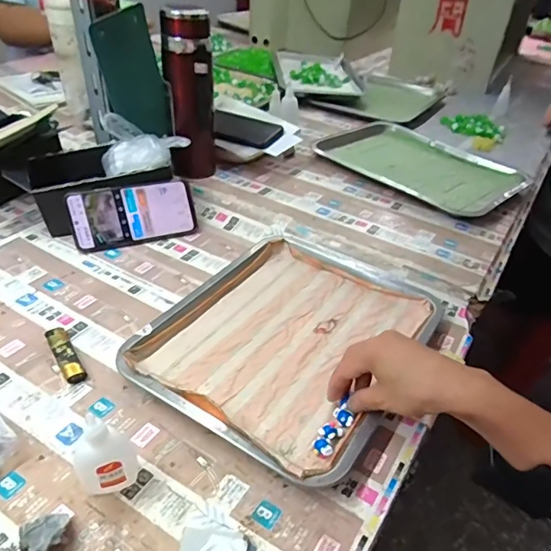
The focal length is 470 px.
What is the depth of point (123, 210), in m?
0.65
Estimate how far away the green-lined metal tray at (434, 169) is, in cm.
86.4
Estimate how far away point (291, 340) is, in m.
0.51
